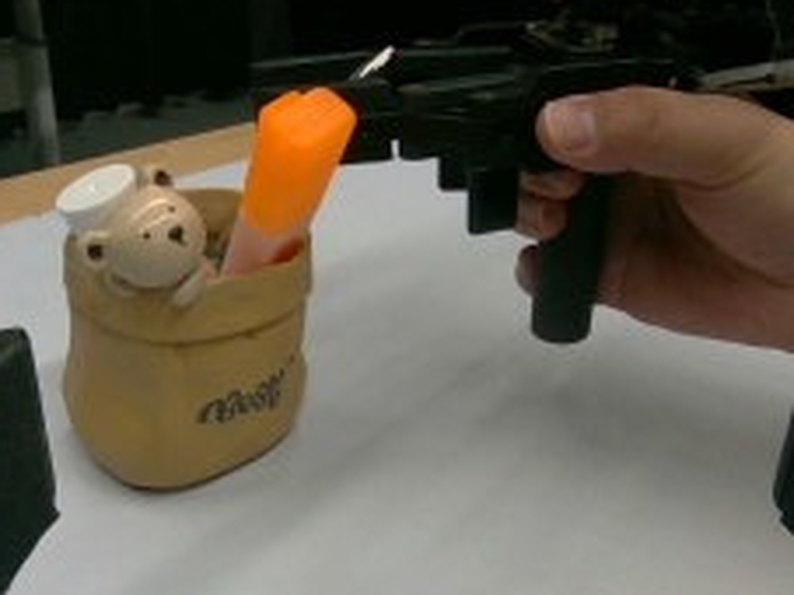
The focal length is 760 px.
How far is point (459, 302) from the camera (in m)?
0.38
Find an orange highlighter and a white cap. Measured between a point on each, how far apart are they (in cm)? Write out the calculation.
Orange highlighter: at (306, 120), depth ~ 19.4 cm
White cap: at (89, 194), depth ~ 21.8 cm
Gap in the image plane ~ 6.5 cm
Depth gap = 21.8 - 19.4 = 2.4 cm
Total distance = sqrt(gap in the image plane**2 + depth gap**2) = sqrt(6.5**2 + 2.4**2) = 6.9 cm
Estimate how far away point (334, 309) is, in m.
0.37
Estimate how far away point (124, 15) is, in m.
2.29
